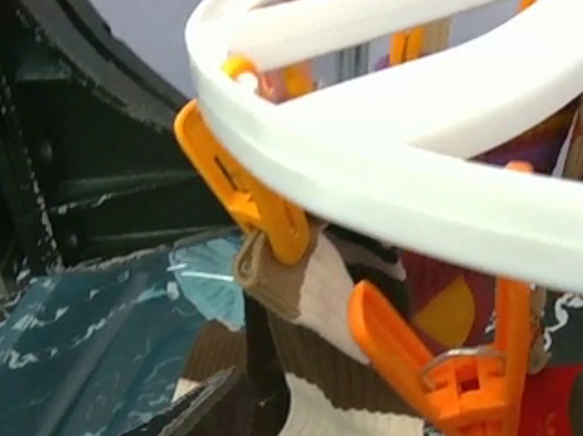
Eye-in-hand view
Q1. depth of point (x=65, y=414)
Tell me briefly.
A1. It's 61 cm away.

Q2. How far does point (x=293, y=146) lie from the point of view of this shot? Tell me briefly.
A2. Point (x=293, y=146) sits about 14 cm away.

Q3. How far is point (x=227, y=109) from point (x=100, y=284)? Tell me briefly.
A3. About 56 cm.

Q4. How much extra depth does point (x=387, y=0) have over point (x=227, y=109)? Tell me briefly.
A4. About 7 cm further away.

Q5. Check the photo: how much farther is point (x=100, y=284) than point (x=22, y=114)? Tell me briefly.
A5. Roughly 47 cm farther from the camera.

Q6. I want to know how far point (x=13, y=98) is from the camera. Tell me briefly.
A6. It's roughly 21 cm from the lens.

